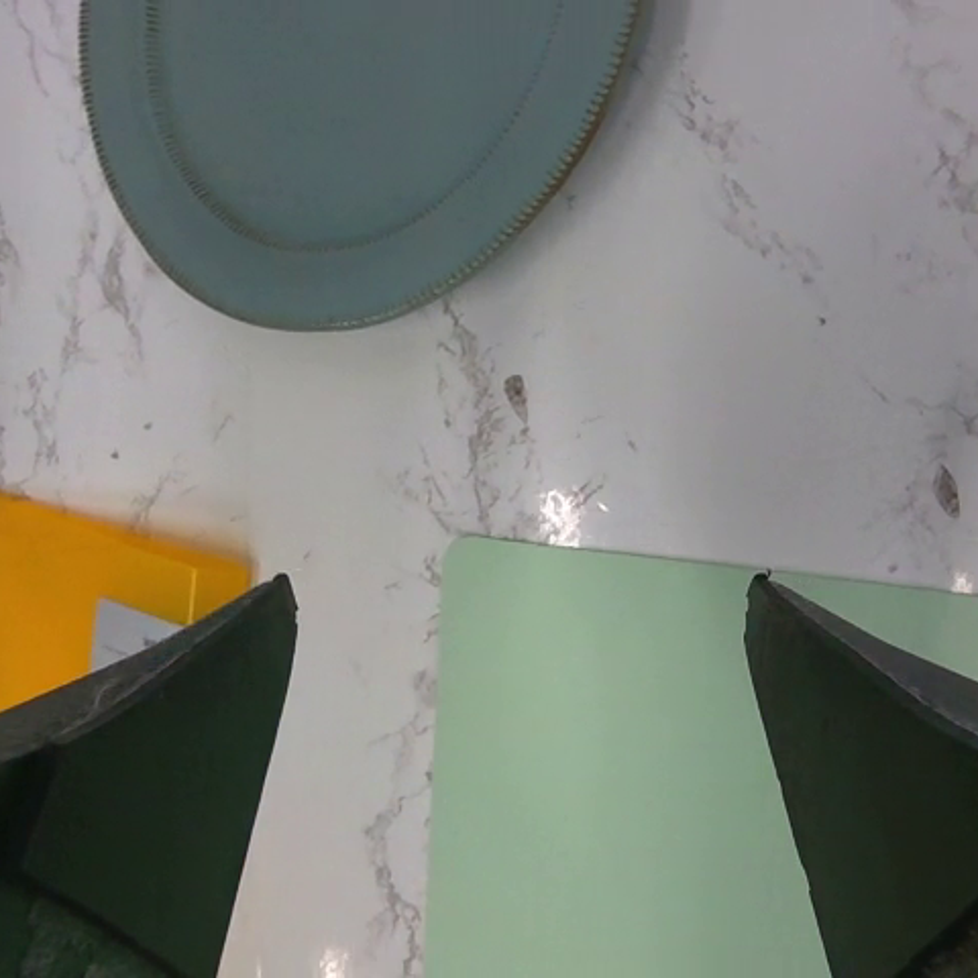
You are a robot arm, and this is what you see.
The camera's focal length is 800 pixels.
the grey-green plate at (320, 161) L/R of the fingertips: left
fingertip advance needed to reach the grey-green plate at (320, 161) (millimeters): 180
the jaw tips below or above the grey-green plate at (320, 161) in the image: below
